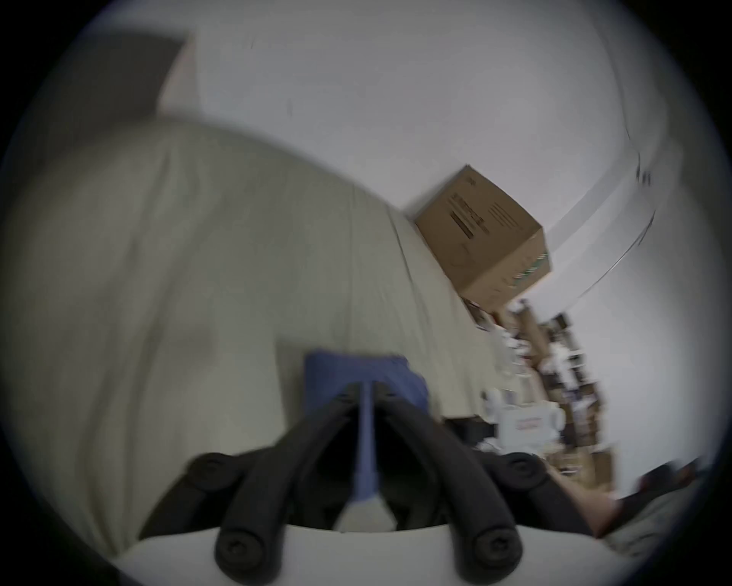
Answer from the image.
How far away from the viewer does the spot at (220, 406) sit? Roughly is fine.
16 centimeters
Please compute the straight-line distance between the spot at (475, 253) and the spot at (536, 290). Roughly is fine.
193 centimeters
Camera distance of the spot at (426, 271)? Roughly is fine.
82 centimeters
Please compare the spot at (536, 290) and the spot at (435, 133) and say which is nearer to the camera.
the spot at (435, 133)
Of the spot at (266, 441) and the spot at (475, 253), which lies nearer to the camera?
the spot at (266, 441)
